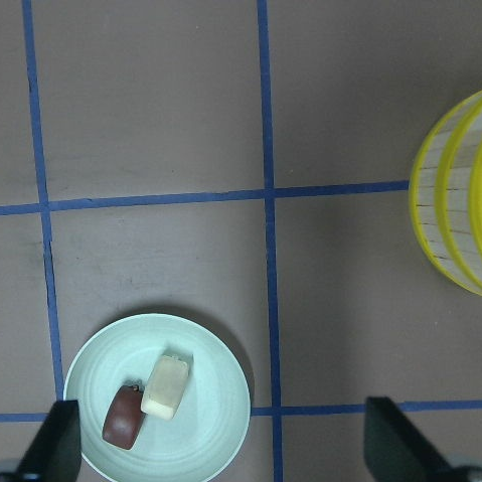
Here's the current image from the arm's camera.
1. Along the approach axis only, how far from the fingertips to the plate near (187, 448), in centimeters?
33.8
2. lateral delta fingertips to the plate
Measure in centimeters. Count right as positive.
-1.0
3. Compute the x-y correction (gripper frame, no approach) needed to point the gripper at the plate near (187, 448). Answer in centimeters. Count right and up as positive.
-1.0, -21.1
